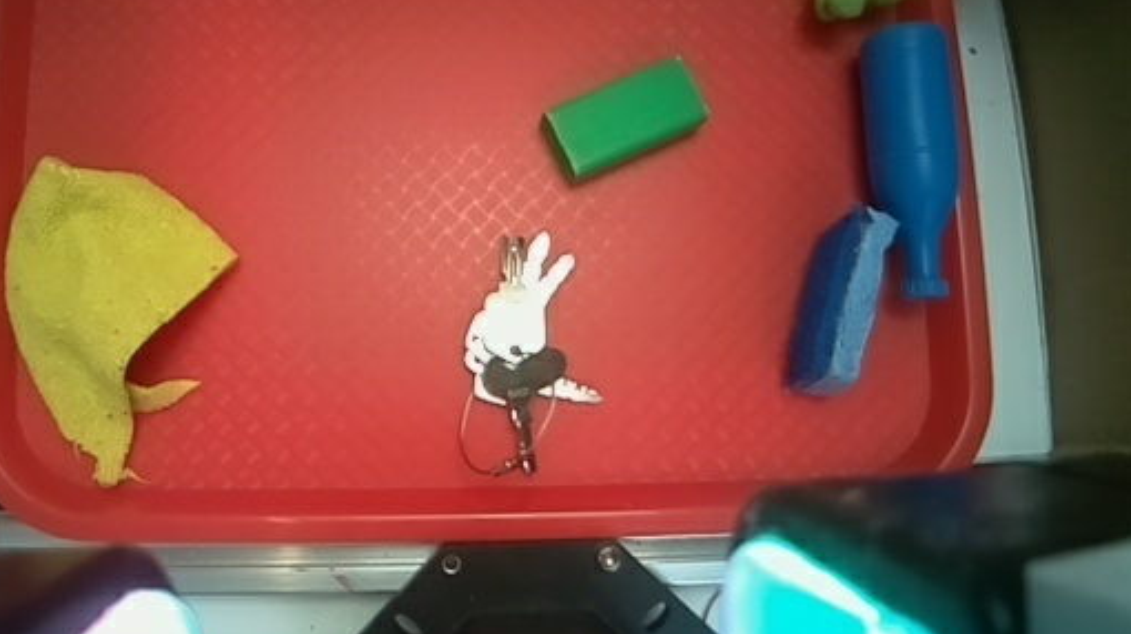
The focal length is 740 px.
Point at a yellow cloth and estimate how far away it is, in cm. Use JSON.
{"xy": [96, 293], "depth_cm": 30.3}
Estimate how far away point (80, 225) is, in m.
0.309
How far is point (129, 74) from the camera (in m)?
0.326
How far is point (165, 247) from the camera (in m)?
0.308
